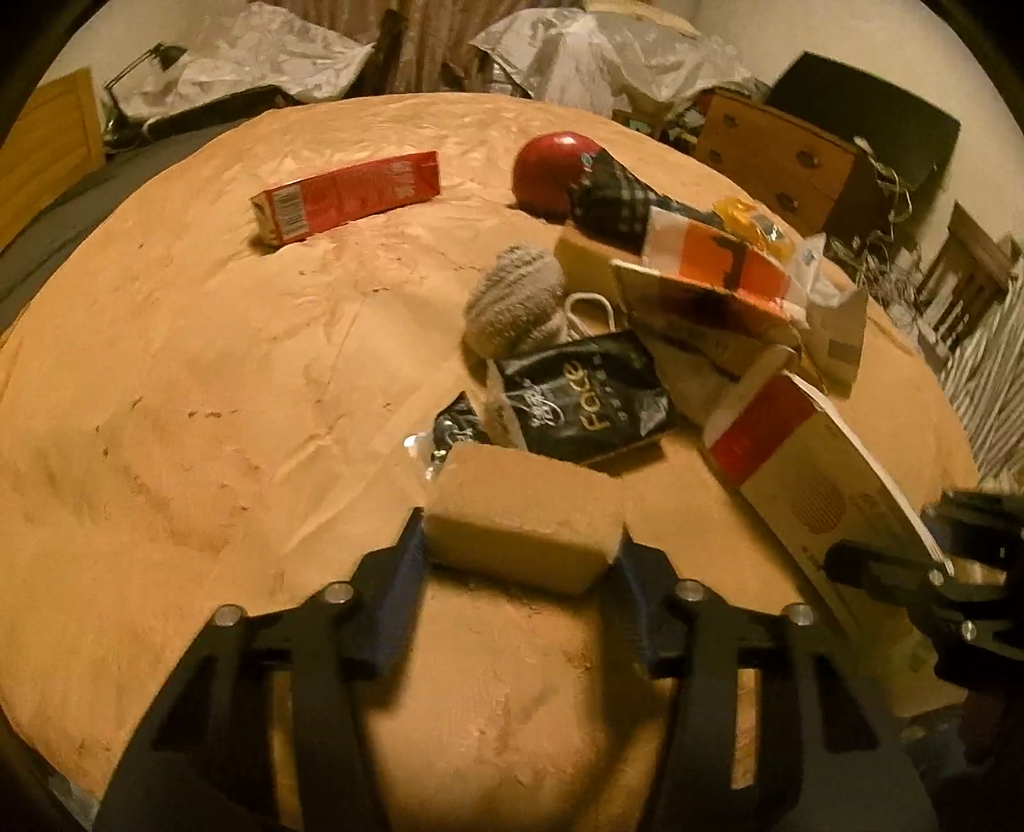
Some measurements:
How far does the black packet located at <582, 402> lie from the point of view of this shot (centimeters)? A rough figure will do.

13 centimeters.

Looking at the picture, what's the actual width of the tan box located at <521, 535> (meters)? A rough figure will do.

0.05 meters.

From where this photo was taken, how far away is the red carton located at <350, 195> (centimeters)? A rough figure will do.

21 centimeters.

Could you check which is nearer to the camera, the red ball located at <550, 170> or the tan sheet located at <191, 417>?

The tan sheet.

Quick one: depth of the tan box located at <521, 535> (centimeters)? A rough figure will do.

10 centimeters.

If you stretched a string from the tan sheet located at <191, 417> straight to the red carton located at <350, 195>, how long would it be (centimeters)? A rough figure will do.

18 centimeters.

